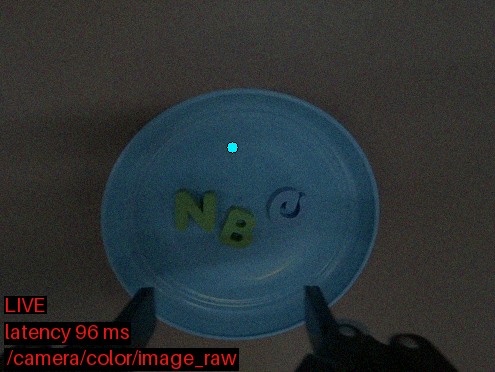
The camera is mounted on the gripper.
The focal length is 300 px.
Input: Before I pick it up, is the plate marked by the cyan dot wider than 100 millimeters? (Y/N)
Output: Y
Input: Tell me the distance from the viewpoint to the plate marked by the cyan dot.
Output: ~214 millimeters
